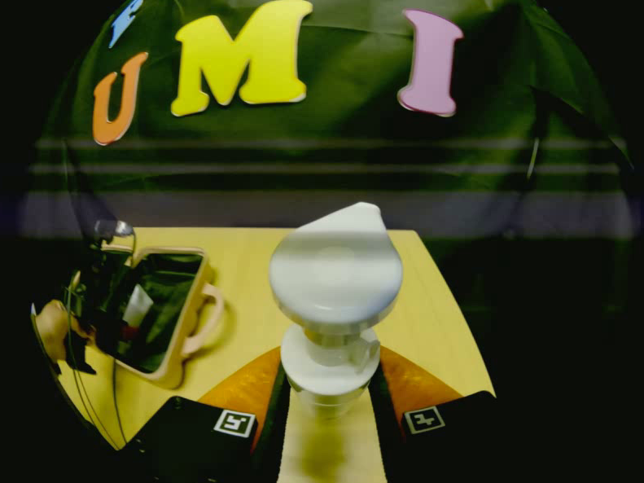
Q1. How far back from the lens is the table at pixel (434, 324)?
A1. 48.3 cm

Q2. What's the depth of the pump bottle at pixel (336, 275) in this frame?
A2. 7.5 cm

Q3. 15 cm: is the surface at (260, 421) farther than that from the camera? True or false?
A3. false

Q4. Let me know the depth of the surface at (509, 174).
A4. 66.4 cm

